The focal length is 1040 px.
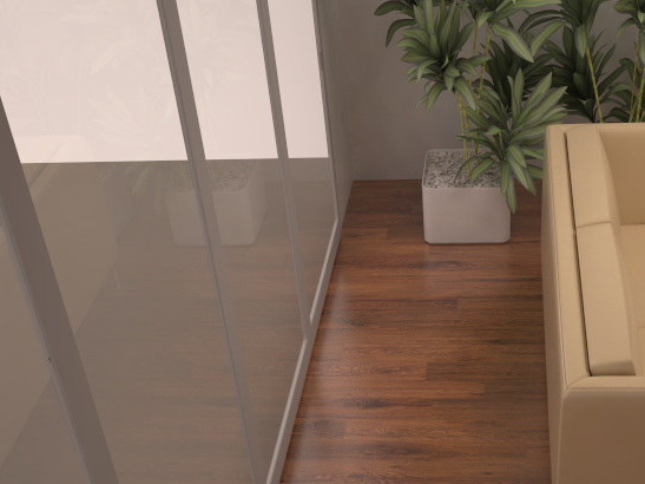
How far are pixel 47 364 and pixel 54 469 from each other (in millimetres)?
198

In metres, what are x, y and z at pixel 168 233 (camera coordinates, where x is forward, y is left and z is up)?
(2.64, 0.38, 0.02)

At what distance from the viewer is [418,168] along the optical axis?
577 centimetres

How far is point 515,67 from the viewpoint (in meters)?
4.95

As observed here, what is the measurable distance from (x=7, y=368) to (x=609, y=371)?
1.78 metres

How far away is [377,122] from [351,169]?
1.03ft

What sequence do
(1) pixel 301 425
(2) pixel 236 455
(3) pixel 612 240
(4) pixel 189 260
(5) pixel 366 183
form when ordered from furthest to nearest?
(5) pixel 366 183 → (1) pixel 301 425 → (3) pixel 612 240 → (2) pixel 236 455 → (4) pixel 189 260

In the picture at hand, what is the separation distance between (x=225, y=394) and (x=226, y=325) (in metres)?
0.21

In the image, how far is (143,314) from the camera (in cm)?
244

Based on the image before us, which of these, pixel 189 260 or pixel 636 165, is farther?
pixel 636 165

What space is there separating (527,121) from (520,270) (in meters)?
0.69

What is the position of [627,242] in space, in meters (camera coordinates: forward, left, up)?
(4.26, -1.26, 0.00)

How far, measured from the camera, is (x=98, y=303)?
2.18m

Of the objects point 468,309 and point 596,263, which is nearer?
point 596,263

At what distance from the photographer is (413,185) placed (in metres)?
5.74

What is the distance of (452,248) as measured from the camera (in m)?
5.14

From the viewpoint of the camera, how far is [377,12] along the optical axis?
15.7 feet

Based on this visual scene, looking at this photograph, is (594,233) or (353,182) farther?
(353,182)

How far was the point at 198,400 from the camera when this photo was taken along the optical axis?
2843 mm

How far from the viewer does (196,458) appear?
280cm

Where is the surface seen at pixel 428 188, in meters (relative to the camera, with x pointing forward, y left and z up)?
(5.04, -0.51, 0.25)

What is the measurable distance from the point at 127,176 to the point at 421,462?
192 cm

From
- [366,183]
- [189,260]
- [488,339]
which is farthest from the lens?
[366,183]
